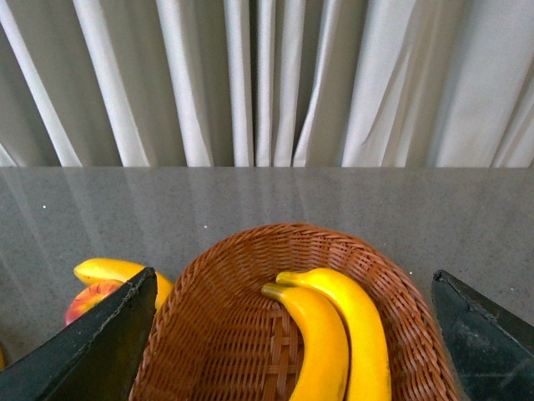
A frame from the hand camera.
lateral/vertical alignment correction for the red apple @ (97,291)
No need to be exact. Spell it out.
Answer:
Left by seven inches, down by seven inches
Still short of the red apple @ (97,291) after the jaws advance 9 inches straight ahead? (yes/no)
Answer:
No
